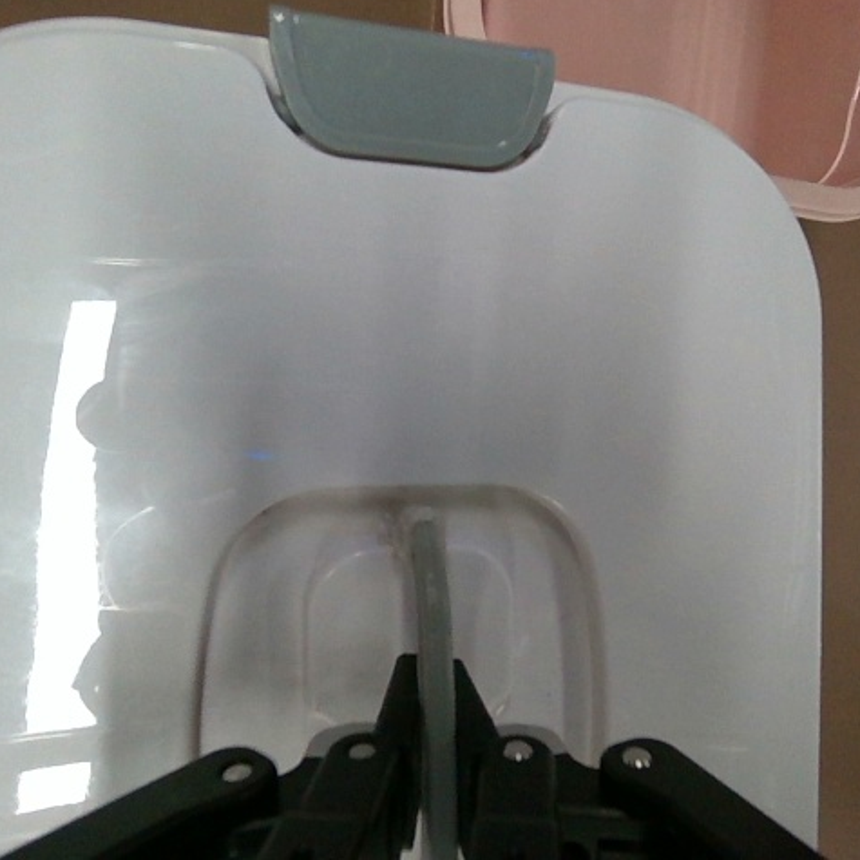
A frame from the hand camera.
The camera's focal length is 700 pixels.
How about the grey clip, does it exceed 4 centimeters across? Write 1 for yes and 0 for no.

0

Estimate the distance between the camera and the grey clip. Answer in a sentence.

The grey clip has a depth from the camera of 15.6 centimeters.

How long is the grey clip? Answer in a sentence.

Physically, the grey clip is about 6.0 centimeters in length.

